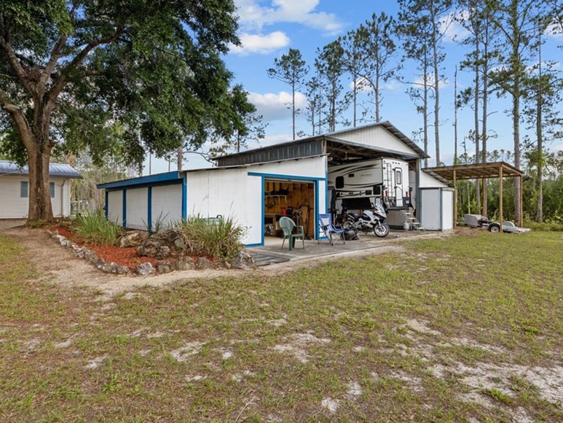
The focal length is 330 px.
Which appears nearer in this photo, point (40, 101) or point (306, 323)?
point (306, 323)

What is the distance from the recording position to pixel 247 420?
7.12 ft

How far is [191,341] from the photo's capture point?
3361 mm

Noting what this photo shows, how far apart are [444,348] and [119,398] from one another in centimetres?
281

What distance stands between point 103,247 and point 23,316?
447cm

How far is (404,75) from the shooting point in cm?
2269

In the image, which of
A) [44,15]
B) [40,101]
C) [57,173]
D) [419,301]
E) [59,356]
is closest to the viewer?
[59,356]

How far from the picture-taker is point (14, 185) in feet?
65.3

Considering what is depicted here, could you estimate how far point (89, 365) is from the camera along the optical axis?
115 inches

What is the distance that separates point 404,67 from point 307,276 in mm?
21680

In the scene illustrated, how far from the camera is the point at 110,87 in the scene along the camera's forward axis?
14433 millimetres

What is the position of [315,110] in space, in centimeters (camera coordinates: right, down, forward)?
(293, -869, 2802)

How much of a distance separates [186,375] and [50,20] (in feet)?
40.0

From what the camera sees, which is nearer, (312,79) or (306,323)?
(306,323)

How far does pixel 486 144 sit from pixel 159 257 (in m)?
20.1

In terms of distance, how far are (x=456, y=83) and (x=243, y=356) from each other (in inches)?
1023

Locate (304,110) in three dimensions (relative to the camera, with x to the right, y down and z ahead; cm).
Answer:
(205, -869, 2806)

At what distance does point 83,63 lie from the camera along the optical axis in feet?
47.0

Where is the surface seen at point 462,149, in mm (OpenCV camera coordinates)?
(16601, -5707, 29345)

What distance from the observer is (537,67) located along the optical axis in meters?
17.8

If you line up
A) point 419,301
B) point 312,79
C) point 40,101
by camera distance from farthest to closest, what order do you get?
point 312,79 → point 40,101 → point 419,301

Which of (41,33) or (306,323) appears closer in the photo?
(306,323)

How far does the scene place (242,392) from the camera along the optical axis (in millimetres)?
2473
